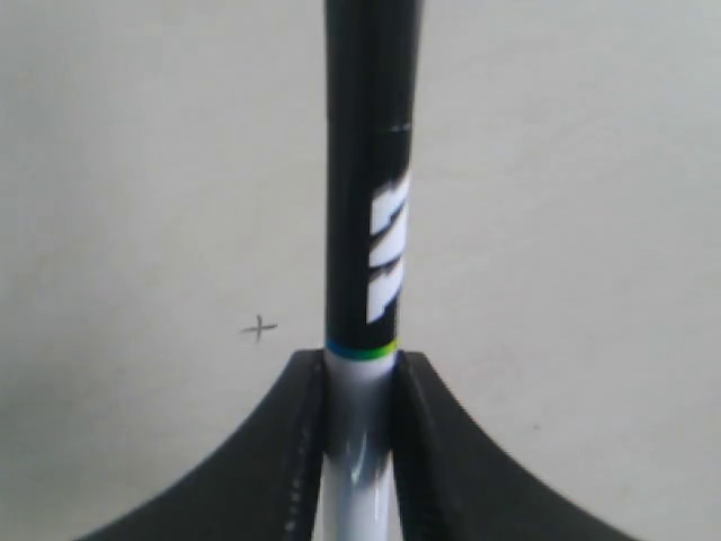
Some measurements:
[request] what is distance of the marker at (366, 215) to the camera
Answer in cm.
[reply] 9.1 cm.
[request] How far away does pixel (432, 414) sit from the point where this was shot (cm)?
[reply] 8.9 cm.
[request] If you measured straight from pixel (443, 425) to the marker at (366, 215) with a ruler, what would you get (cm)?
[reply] 3.5 cm.
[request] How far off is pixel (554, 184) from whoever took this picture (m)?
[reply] 0.170 m.
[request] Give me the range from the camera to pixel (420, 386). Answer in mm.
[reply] 99 mm.
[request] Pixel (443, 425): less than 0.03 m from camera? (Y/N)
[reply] N.
